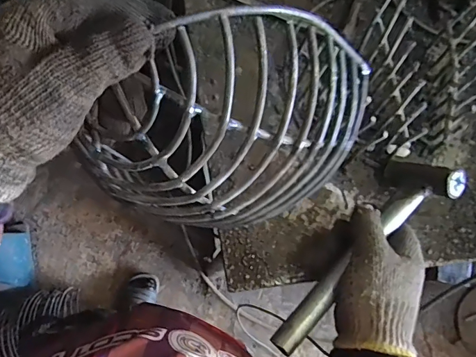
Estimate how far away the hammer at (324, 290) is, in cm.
40.0
